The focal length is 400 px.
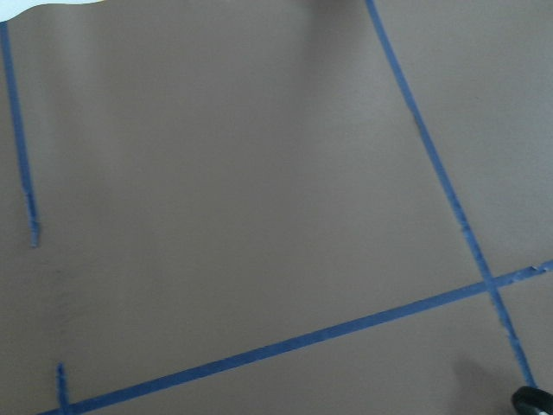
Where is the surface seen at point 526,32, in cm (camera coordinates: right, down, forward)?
(28.5, -20.2, 45.5)

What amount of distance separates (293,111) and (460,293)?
0.794 feet

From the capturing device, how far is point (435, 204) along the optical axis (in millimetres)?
398

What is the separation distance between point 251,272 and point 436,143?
0.232 meters

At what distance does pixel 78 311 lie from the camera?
35.8 cm

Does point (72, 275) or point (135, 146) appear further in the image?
point (135, 146)

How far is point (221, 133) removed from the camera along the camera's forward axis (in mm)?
407

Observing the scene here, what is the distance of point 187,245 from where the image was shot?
0.377 metres

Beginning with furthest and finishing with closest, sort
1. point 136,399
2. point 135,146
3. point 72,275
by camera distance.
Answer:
point 135,146, point 72,275, point 136,399

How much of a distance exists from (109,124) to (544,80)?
0.469 m

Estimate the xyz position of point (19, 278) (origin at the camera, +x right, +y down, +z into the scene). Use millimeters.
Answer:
(-233, 63, 362)

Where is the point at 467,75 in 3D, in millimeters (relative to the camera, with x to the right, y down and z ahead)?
(208, -146, 437)

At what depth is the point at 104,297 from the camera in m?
0.362

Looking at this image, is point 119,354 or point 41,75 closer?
point 119,354

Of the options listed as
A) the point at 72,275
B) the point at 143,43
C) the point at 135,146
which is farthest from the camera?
the point at 143,43

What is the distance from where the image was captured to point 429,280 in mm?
379

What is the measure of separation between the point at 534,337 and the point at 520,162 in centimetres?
17.4

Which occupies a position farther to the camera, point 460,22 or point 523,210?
point 460,22

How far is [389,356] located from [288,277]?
0.375ft

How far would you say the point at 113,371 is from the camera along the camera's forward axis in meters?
0.347

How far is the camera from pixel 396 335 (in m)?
0.366

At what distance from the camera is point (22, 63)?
41.7cm

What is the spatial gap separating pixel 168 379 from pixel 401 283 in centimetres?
22.7
